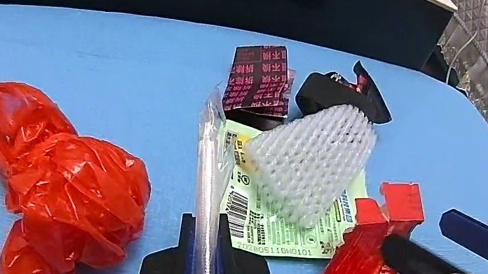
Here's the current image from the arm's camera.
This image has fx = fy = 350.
Any idea how wide the bubble wrap at pixel x=302, y=162 is (cm)? A rough figure will do. Write numbers in words.
Answer: six centimetres
distance the bubble wrap at pixel x=302, y=162 and the red plastic bag at pixel x=80, y=193
Report lengths in cm. A rough figure will do. Write numbers in words.
Answer: thirteen centimetres
